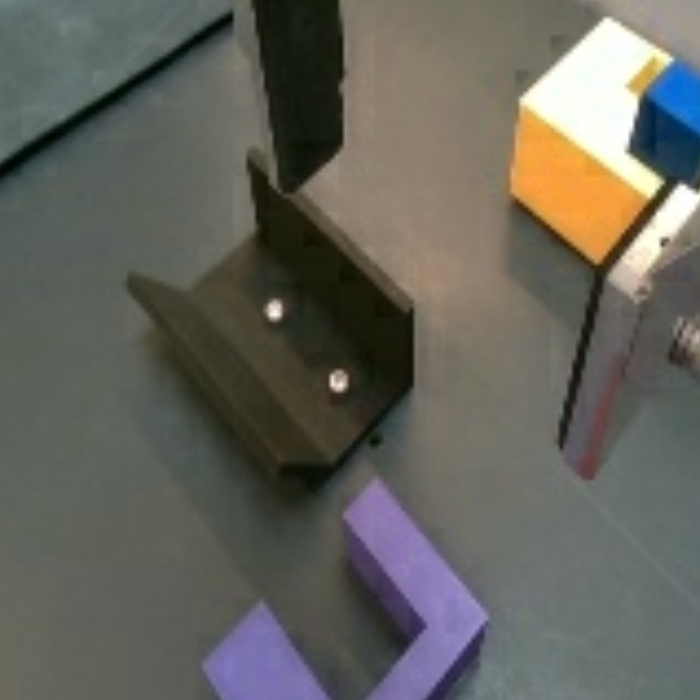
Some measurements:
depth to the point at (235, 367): 35 centimetres
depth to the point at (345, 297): 35 centimetres
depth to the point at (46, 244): 42 centimetres
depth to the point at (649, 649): 28 centimetres
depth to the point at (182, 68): 49 centimetres
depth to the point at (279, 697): 26 centimetres
